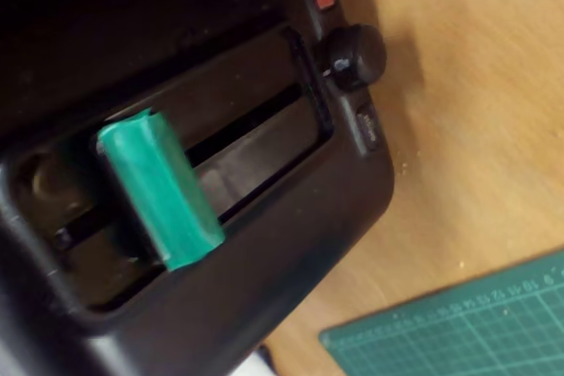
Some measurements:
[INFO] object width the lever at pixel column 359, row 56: 0.035m
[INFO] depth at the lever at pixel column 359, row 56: 0.302m
